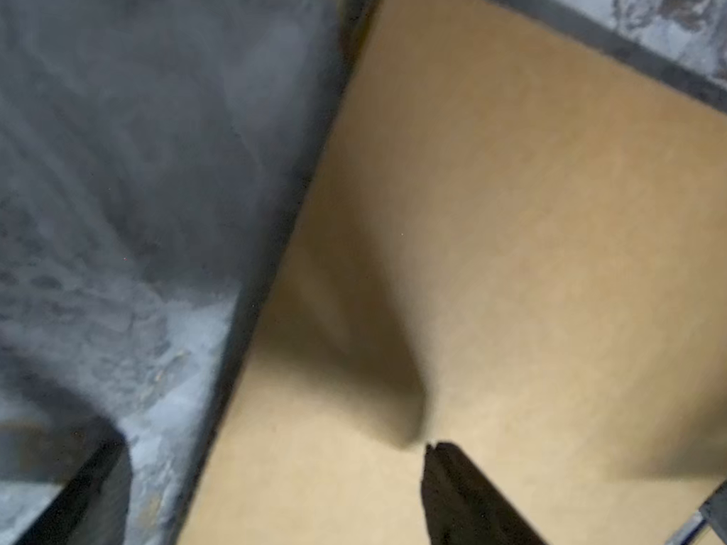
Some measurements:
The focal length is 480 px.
What is the distance between the camera and the point at 141,6?
[A] 5.6 cm
[B] 9.3 cm
[C] 25.4 cm
[D] 15.3 cm
-> [A] 5.6 cm
If I drew a straight line from the point at 632,157 to the point at 141,6, how long would it be?
[A] 2.1 cm
[B] 3.4 cm
[C] 9.0 cm
[D] 5.5 cm
-> [C] 9.0 cm
Tell me the distance from the viewpoint to the point at 632,157.
[A] 9.7 cm
[B] 48.9 cm
[C] 28.6 cm
[D] 16.7 cm
-> [A] 9.7 cm
